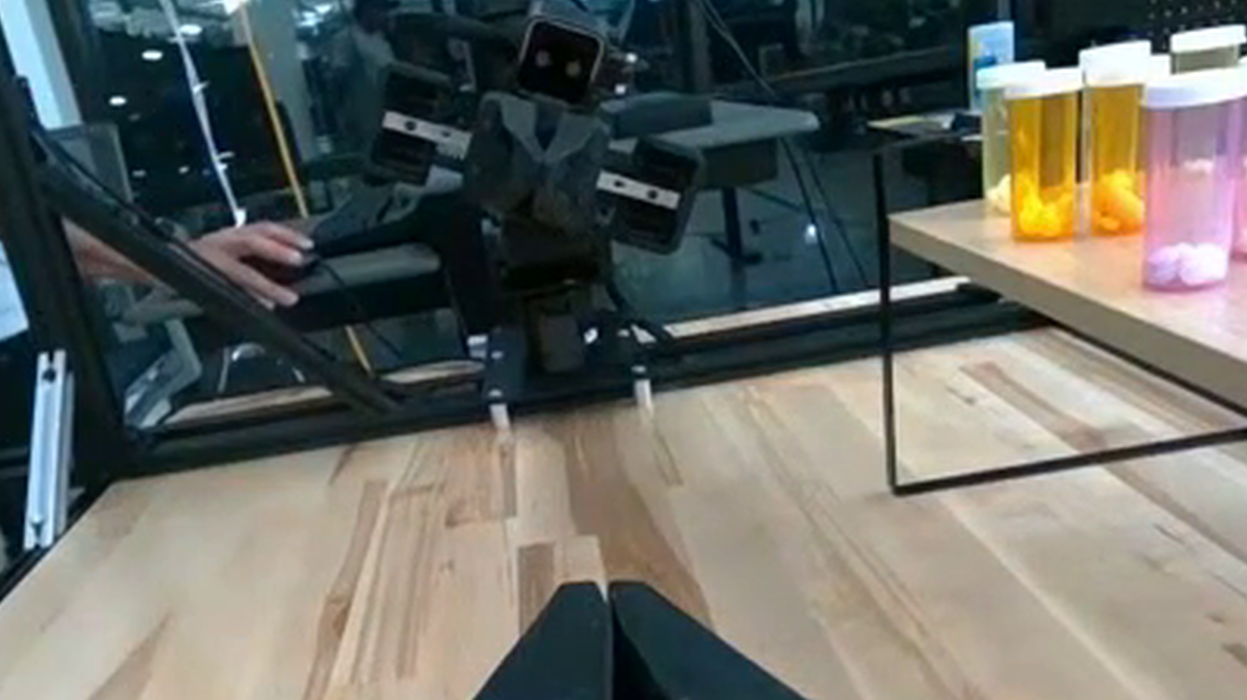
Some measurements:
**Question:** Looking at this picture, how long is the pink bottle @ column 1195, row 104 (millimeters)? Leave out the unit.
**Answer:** 62

